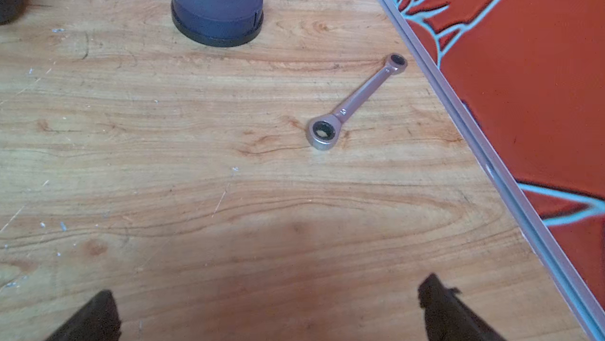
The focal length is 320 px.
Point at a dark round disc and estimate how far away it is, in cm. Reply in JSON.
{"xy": [215, 4], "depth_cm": 27.2}
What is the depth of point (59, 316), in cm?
14.0
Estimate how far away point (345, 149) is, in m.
0.23
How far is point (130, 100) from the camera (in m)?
0.22
